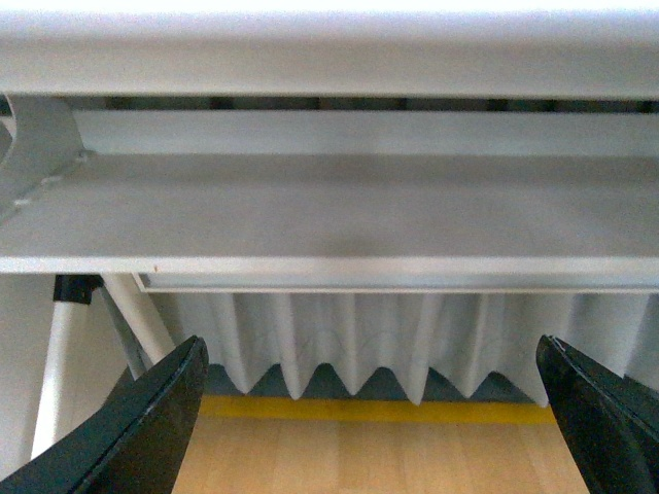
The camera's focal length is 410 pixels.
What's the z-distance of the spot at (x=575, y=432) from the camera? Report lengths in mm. Maybe 84 millimetres.
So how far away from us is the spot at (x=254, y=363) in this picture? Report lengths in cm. Roughly 84.0 centimetres from the viewpoint.
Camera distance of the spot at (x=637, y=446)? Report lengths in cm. Around 7.0 centimetres.
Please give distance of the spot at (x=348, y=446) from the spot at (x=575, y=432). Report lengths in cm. I'd say 76.5 centimetres.
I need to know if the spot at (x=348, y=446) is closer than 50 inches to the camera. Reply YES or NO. YES
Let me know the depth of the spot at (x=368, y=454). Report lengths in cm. It's about 76.3 centimetres away.
